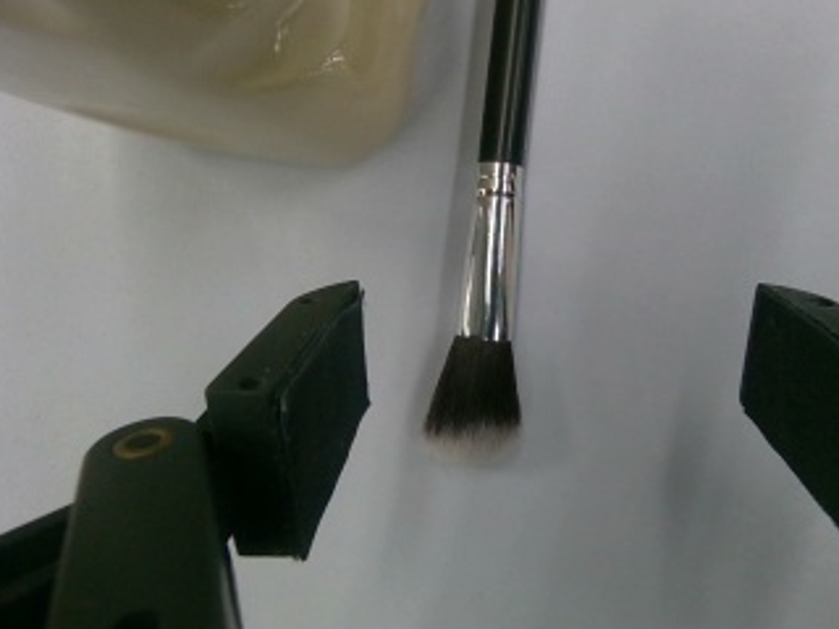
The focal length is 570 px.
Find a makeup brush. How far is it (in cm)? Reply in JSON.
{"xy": [473, 423], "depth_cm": 15.0}
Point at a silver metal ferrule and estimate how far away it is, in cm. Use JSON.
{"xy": [488, 305], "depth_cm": 15.3}
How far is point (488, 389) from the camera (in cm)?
15.1
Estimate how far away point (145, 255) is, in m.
0.161
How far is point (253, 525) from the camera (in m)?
0.073
